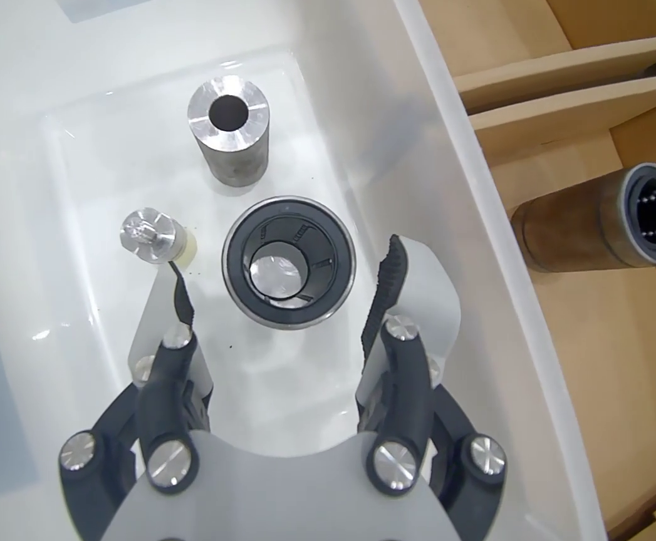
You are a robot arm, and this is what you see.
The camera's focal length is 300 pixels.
As for the silver bushing seen at [228, 131] and the bin seen at [457, 126], the farther away is the silver bushing.
The estimated depth of the black-ringed bearing seen at [288, 262] from the camera is 184 mm.
Measured from the camera, the closer of the spot at [364, 103] and the spot at [156, 152] is the spot at [364, 103].
The distance between the lens and the spot at [525, 188] is 212 mm.
